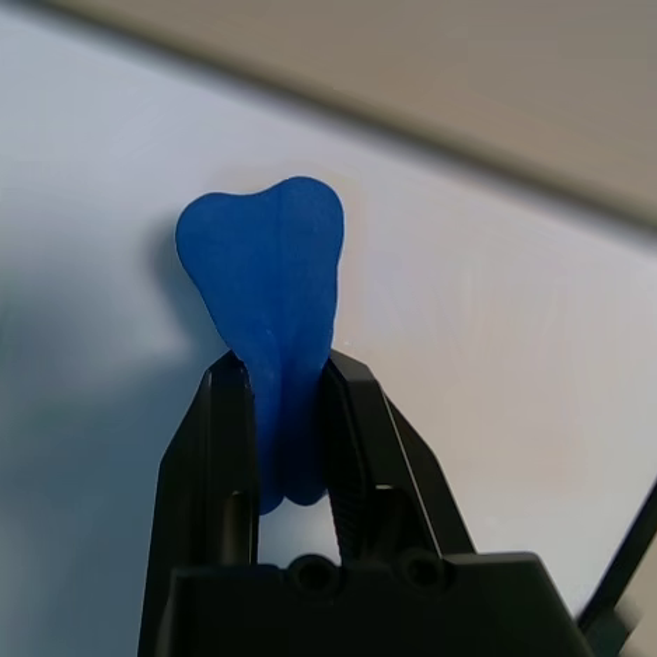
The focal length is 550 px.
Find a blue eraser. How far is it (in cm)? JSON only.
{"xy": [258, 252], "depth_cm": 11.8}
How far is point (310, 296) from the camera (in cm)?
11.9
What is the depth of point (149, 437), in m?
0.169
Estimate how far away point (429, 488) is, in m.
0.085
